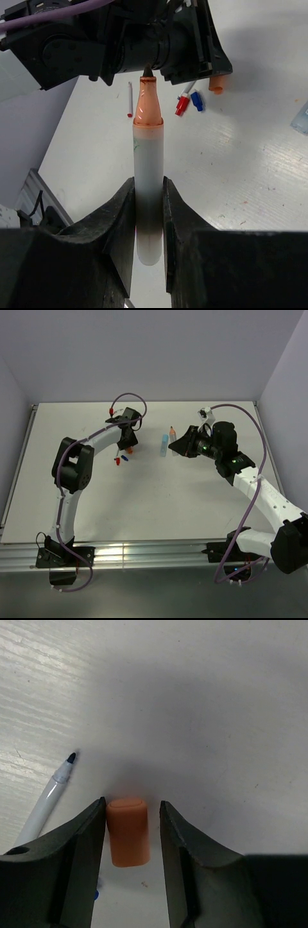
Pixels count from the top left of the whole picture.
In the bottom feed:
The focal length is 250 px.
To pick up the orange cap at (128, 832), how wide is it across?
roughly 2.3 cm
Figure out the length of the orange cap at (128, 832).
roughly 4.1 cm
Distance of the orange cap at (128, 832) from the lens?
roughly 14.3 cm
